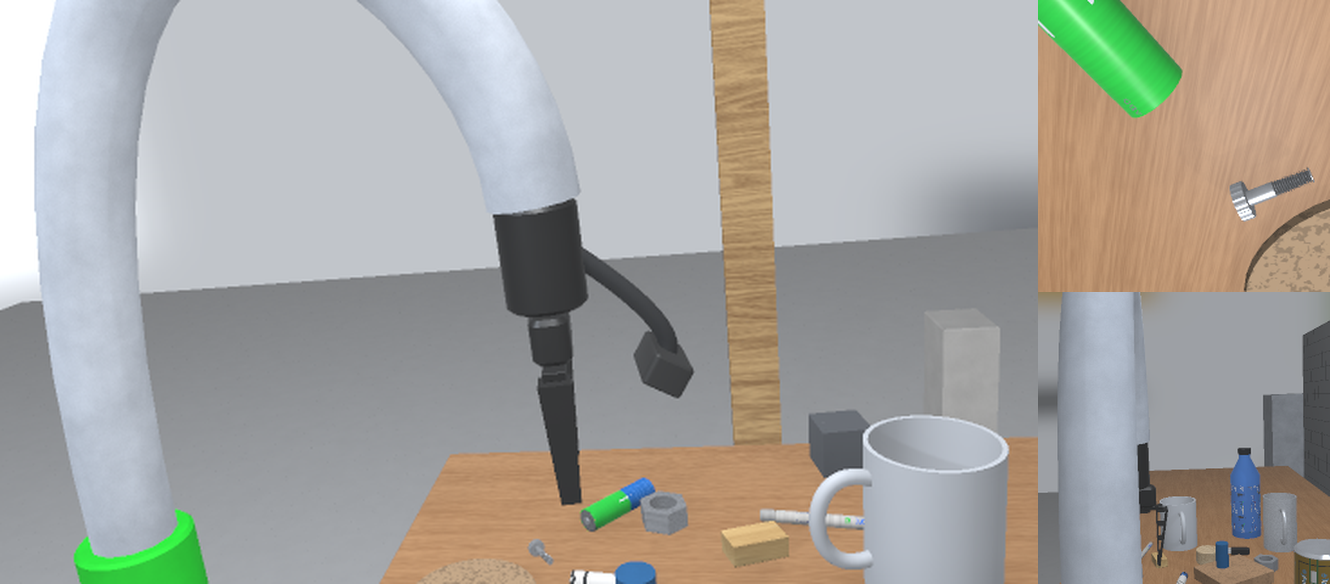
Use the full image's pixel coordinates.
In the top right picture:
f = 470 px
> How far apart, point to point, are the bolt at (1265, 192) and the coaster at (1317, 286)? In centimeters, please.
5.2 centimeters
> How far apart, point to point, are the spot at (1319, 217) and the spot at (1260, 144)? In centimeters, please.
3.3 centimeters
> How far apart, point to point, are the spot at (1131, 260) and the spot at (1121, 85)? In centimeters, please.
8.1 centimeters
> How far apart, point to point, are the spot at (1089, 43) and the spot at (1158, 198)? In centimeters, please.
6.5 centimeters
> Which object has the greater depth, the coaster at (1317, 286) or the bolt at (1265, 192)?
the coaster
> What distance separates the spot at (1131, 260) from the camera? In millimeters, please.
171 millimeters
